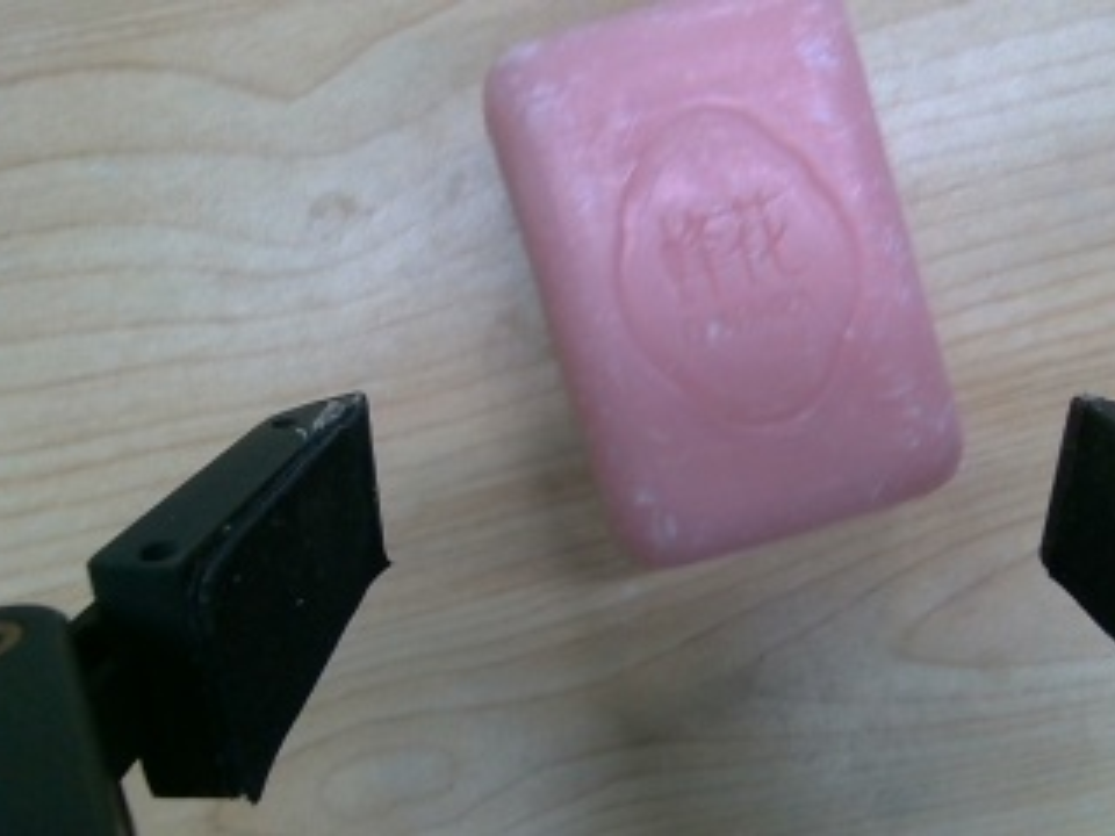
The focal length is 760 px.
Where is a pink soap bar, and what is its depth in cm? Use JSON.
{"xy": [681, 120], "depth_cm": 10.0}
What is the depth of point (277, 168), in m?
0.129
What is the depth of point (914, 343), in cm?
10.3
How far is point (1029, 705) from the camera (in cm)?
13.7
